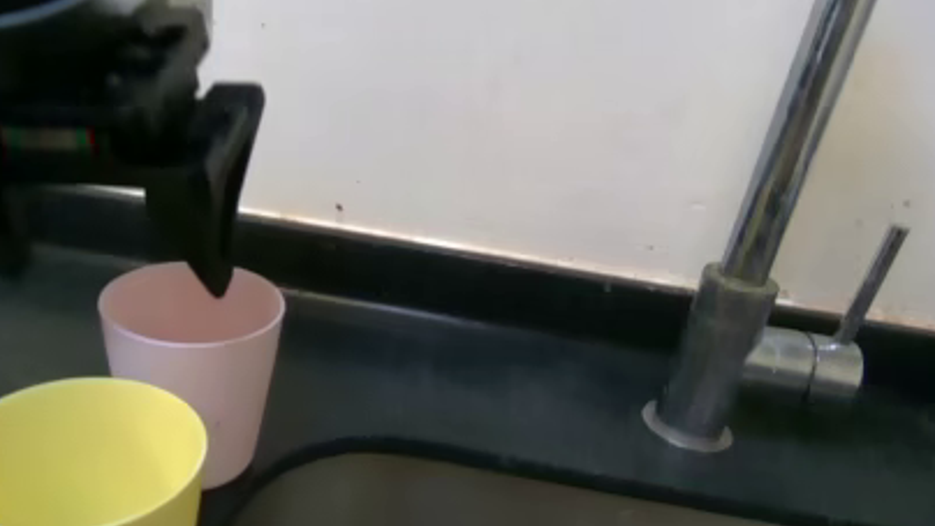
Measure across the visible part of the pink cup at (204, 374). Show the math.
Real size ≈ 6.6 cm
Opposite edges: (107, 355), (266, 387)
Size in pixels = √((266 - 107)² + (387 - 355)²) = 162 px
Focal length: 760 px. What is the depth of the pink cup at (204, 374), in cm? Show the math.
Depth = focal length · real size / size in pixels = 760 · 6.6 / 162 = 31.0 cm
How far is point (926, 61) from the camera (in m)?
0.42
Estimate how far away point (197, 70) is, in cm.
24.3
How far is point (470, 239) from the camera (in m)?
0.49
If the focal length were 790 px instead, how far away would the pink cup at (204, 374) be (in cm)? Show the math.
Depth = focal length · real size / size in pixels = 790 · 6.6 / 162 = 32.2 cm
